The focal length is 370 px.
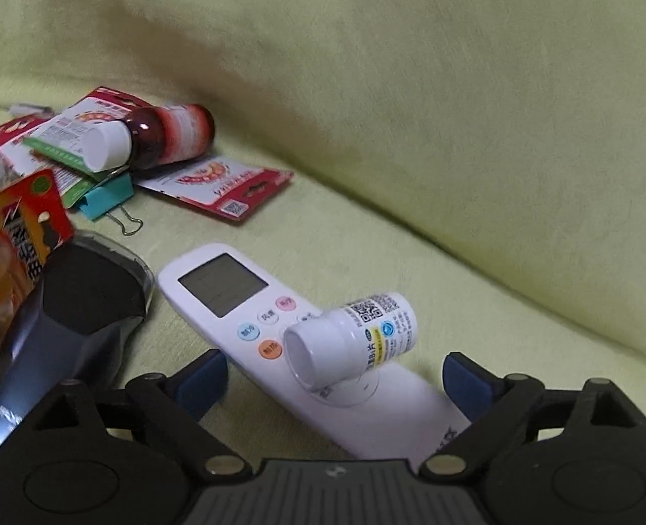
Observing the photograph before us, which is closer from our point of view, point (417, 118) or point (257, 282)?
point (257, 282)

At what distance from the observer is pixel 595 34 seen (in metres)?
0.140

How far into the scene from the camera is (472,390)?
9.9 centimetres

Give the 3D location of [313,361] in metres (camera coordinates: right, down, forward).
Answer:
(-0.003, 0.030, 0.113)

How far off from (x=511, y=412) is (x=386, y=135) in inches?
7.60

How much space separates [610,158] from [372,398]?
0.194 m

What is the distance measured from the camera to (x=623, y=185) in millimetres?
176

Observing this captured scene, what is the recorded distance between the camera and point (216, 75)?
245 millimetres

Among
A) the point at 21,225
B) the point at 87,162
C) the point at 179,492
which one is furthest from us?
the point at 87,162

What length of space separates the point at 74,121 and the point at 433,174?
24.3 centimetres

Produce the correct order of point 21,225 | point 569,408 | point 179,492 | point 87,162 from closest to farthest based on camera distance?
point 179,492 → point 569,408 → point 21,225 → point 87,162

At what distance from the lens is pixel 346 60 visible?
20.7 cm

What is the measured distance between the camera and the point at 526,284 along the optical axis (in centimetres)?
22.9

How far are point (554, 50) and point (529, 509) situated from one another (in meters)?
0.214

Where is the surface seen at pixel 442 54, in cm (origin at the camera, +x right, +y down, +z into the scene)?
(6.6, -11.8, 18.5)

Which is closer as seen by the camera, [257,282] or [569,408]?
[569,408]

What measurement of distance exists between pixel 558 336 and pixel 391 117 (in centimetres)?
17.3

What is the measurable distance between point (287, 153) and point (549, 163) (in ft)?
0.576

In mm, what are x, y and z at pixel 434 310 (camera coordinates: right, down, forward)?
(58, 25, 192)

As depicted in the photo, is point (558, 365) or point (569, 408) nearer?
point (569, 408)

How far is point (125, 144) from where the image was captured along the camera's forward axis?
0.622ft

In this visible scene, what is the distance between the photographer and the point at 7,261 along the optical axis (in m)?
0.106

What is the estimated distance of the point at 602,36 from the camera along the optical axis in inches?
5.44
